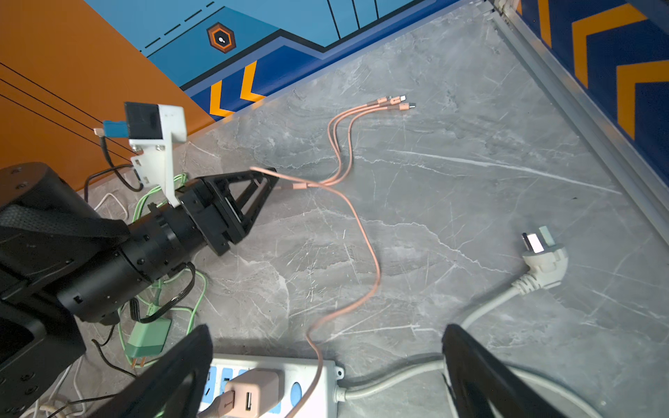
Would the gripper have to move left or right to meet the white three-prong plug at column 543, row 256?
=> Pretty sure it's right.
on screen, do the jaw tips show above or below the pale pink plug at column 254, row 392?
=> In the frame, the jaw tips are above the pale pink plug at column 254, row 392.
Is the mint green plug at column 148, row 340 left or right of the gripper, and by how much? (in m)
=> I'd say 0.258 m left.
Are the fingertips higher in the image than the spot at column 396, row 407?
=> Yes.
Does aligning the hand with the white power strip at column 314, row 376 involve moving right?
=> No.
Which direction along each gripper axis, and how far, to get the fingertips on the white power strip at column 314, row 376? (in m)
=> It's 0.014 m left, 0.171 m down and 0.081 m forward.
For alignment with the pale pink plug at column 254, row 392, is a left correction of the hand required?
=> Yes.
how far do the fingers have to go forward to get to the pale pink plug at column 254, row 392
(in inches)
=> Still 2.2 in.
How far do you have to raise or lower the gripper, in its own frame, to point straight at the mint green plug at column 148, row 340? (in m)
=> The gripper's vertical error to the mint green plug at column 148, row 340, expressed in its own frame, is 0.226 m down.
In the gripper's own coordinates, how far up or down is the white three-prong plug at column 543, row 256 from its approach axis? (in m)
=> Move the gripper 0.045 m down.
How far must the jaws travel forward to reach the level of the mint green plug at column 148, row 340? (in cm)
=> It's 15.4 cm.
